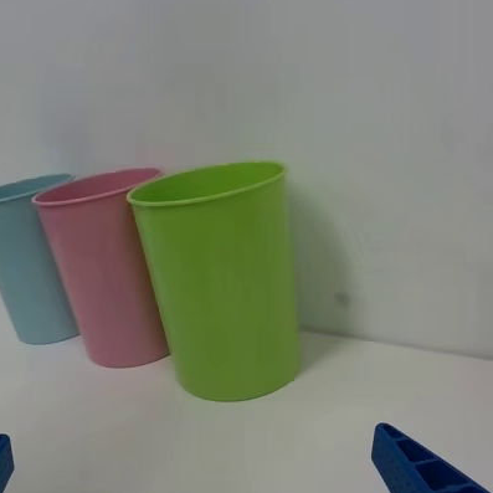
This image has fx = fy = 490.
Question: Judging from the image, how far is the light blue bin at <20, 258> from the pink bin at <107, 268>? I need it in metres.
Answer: 0.177

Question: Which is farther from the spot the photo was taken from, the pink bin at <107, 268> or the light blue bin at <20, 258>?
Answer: light blue bin

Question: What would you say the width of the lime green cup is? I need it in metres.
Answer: 0.148

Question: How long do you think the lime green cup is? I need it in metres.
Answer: 0.270

